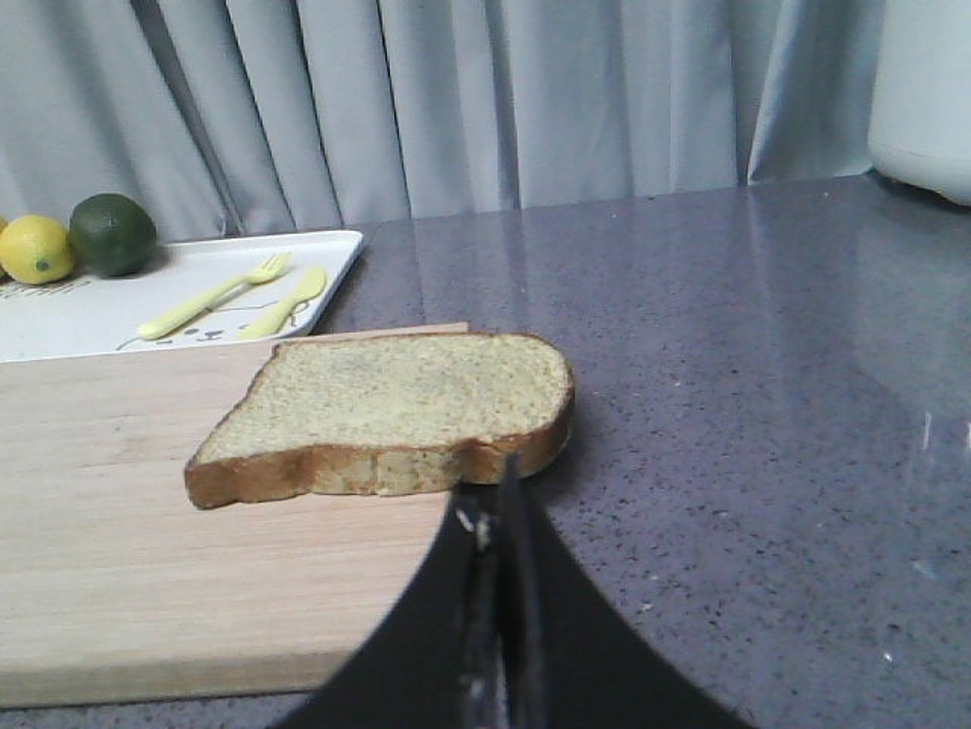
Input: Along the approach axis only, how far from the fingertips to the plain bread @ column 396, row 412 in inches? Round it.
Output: 7 inches
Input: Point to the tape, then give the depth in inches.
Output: tape not found
